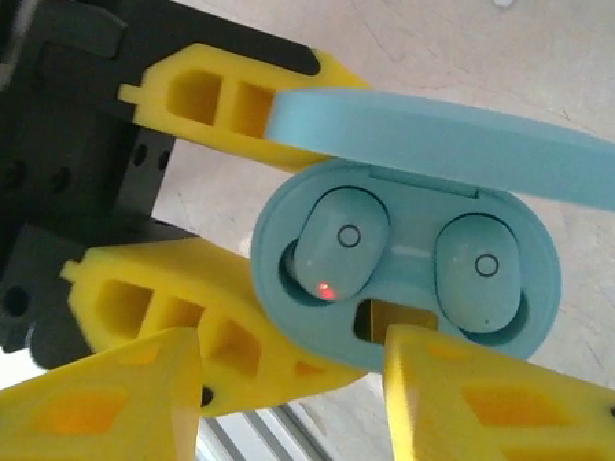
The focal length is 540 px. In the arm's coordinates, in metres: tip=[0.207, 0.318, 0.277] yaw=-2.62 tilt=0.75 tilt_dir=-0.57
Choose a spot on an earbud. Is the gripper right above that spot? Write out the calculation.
Earbud: pixel (345, 235)
Going straight down, the gripper lands at: (311, 345)
Offset right in the image ≈ 0.008 m
Offset up in the image ≈ 0.021 m
Image right, in the arm's axes = (cos(yaw), sin(yaw)) = (cos(-2.62), sin(-2.62)) = (-0.867, -0.498)
Image up, in the arm's axes = (-sin(yaw), cos(yaw)) = (0.498, -0.867)
Move = offset right · image right + offset up · image up = 0.008 · (-0.867, -0.498) + 0.021 · (0.498, -0.867) = (0.004, -0.022) m
Target = tip + move = (0.207, 0.318) + (0.004, -0.022) = (0.211, 0.296) m
Length of the move = √(0.004² + (-0.022)²) = 0.022 m
Lined up (within 0.02 m)? 0.022 ≥ 0.02, so no
